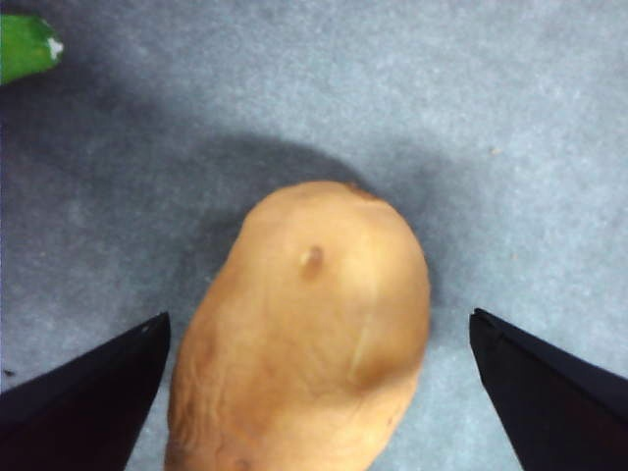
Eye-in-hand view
> How much further away from here is point <519, 116> than the potato at <308, 325> in centimetres? A rough figure will do. Tell me briefly.
Estimated 4 centimetres.
> How much further away from here is point <422, 118> than point <285, 441> in centimetres? A rough figure will do. Tell me briefly.
Estimated 3 centimetres.
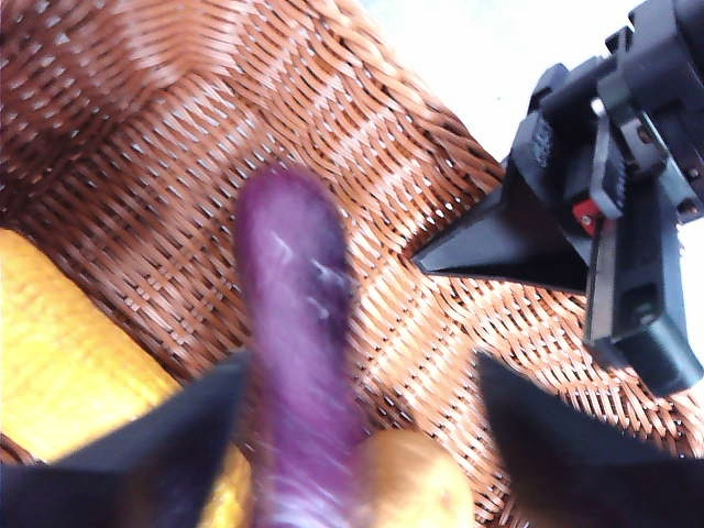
> How much further away from here is the yellow-orange vegetable at <66, 363> than the eggplant at <294, 329> in centimetres? A rough figure will do. Tell me briefly.
Estimated 4 centimetres.
